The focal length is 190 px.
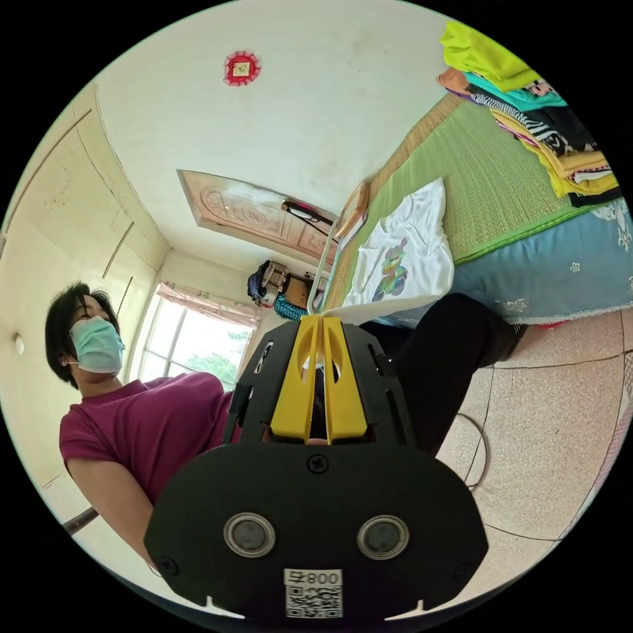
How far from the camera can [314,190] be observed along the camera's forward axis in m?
1.31

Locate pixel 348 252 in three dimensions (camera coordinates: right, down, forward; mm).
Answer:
(185, -445, 1128)

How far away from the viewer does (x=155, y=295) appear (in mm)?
2650

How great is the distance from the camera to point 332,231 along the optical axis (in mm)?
1429

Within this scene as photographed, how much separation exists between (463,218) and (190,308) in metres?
3.55

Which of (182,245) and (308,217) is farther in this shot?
(182,245)

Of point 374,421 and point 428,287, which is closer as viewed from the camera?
point 374,421

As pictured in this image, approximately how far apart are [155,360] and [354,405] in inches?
165.37

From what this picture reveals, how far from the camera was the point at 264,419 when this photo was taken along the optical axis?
0.202ft

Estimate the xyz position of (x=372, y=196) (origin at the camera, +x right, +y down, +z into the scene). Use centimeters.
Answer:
(34.0, -80.4, 99.3)

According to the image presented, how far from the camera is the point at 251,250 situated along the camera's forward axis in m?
2.44

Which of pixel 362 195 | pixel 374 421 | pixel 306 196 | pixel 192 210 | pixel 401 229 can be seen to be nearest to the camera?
pixel 374 421

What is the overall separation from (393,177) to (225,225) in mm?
2184

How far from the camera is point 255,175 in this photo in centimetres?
122.7

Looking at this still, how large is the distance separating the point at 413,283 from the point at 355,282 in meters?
0.38

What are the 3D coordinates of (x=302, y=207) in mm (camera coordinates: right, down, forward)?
(-158, -1053, 1506)

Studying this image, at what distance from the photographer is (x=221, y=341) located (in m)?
3.05

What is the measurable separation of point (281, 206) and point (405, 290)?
5.019ft

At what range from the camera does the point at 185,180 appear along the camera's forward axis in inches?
51.16

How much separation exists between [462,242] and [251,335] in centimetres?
314.7

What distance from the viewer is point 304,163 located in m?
1.06

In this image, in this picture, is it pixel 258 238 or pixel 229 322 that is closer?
pixel 258 238

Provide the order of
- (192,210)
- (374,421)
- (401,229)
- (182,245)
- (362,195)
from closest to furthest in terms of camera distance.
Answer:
(374,421), (401,229), (362,195), (192,210), (182,245)
